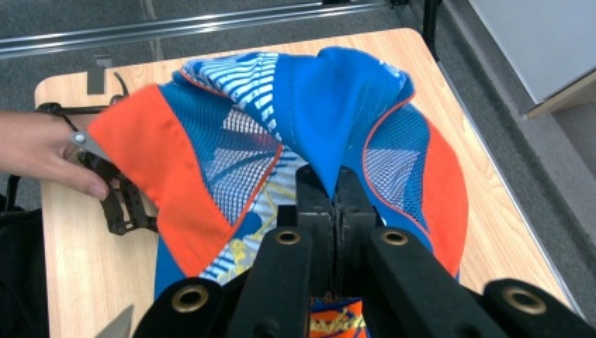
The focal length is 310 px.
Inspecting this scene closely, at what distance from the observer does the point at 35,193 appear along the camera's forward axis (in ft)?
3.17

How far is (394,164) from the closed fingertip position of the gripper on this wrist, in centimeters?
4.6

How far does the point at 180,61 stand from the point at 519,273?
55.8cm

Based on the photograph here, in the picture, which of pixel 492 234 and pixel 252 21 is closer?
pixel 492 234

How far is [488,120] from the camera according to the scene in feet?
4.23

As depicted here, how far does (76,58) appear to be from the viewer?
113.1 centimetres

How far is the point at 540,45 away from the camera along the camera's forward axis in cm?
118.3

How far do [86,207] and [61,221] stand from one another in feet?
0.09

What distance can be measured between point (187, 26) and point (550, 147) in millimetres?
1584

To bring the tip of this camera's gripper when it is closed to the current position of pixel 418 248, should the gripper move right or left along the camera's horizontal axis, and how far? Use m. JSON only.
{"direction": "right", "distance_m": 0.018}

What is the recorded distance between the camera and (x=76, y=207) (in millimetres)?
349

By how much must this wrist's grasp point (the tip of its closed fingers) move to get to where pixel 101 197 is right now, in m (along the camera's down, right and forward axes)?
(0.020, -0.184, 0.160)

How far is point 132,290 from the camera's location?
329 mm

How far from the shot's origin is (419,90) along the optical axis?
1.627ft

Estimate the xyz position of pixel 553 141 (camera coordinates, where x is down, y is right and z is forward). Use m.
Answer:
(-0.115, 1.087, 1.289)

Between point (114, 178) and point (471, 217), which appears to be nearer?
point (114, 178)

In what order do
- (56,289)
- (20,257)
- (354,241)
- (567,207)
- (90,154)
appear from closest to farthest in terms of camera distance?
(354,241) < (90,154) < (56,289) < (20,257) < (567,207)

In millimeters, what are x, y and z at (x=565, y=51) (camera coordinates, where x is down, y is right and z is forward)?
(-429, 982, 1112)

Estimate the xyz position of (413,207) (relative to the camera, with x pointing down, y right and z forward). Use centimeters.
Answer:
(1.7, 5.1, 13.2)

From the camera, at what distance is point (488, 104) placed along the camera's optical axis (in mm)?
1319

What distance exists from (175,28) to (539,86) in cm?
148.3

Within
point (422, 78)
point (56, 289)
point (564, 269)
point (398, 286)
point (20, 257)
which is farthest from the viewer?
point (564, 269)

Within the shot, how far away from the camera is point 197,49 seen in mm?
1221

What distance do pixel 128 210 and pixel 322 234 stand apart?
0.30 m

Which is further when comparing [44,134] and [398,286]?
[44,134]

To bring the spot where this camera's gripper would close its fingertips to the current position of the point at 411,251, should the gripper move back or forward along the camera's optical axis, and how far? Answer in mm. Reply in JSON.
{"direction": "back", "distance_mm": 47}

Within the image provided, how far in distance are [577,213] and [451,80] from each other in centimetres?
70.9
